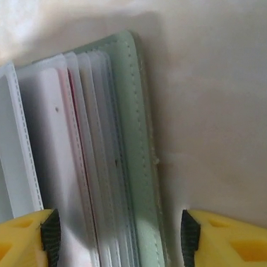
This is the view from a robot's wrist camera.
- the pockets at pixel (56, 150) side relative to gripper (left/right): left
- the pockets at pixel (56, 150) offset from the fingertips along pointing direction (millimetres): 11
